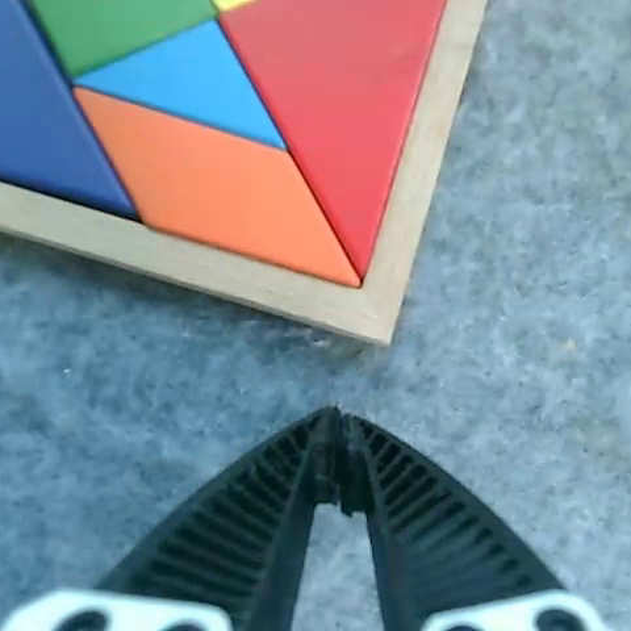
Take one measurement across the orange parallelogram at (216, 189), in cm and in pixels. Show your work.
Physical size ~ 2.5 cm
Endpoints: (200, 241), (233, 136)
Size in pixels = sqrt((233 - 200)**2 + (241 - 136)**2) = 110 px
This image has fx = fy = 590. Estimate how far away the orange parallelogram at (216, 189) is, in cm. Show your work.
Distance from the camera = focal length * physical size / size in pixels = 590 * 2.5 / 110 = 13.4 cm
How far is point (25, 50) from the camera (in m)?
0.13
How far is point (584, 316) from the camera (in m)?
0.15
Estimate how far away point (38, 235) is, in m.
0.12
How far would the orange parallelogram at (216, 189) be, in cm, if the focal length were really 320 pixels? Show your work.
Distance from the camera = focal length * physical size / size in pixels = 320 * 2.5 / 110 = 7.3 cm
